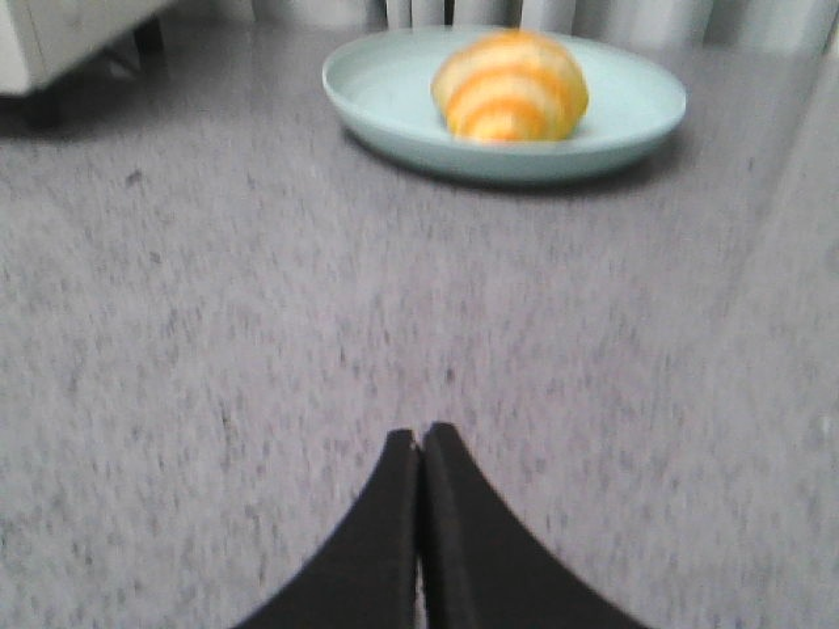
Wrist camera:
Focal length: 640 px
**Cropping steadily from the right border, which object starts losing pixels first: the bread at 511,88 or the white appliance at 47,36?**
the bread

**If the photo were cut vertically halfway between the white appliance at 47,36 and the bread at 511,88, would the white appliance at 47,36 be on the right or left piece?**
left

